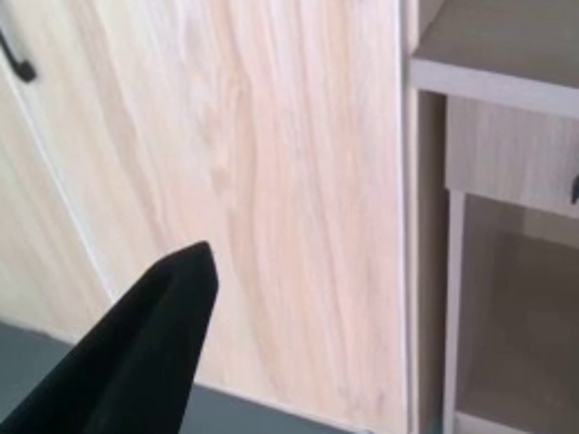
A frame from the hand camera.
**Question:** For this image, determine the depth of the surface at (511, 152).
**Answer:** 60.4 cm

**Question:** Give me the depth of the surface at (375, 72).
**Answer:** 60.4 cm

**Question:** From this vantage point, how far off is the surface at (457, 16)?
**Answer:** 61.8 cm

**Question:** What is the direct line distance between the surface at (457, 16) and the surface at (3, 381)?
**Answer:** 95.3 cm

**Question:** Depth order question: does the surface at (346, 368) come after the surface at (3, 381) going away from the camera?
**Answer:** no

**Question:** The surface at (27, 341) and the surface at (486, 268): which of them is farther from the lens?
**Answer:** the surface at (27, 341)

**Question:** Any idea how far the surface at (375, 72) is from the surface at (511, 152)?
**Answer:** 13.2 cm

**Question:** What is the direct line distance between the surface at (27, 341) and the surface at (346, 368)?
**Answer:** 62.0 cm

